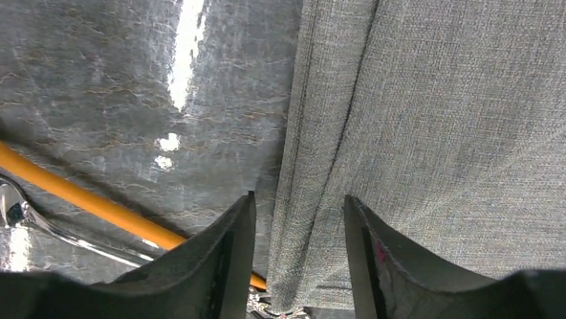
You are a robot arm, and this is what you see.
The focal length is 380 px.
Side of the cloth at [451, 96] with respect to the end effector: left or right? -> Right.
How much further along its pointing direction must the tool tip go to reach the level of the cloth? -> 0.023 m.
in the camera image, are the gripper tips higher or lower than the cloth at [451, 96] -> Lower.
